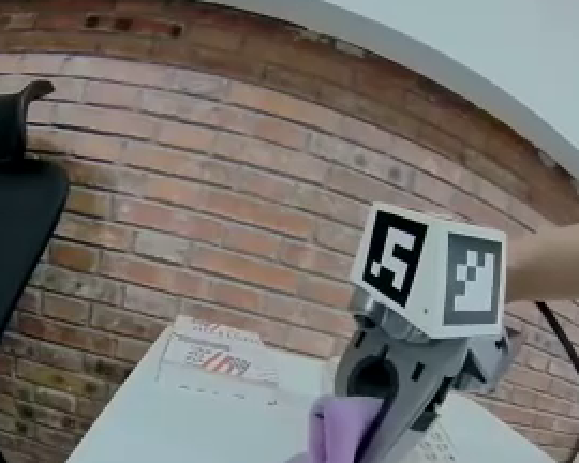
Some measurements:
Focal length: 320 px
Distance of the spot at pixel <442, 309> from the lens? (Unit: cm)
approx. 17.3 cm
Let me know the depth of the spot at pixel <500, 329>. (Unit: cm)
approx. 18.8 cm
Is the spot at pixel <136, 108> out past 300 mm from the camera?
yes
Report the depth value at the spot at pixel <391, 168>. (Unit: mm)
approx. 760 mm
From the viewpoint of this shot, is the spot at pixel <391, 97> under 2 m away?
yes
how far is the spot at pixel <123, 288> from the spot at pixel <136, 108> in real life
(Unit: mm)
approx. 387 mm
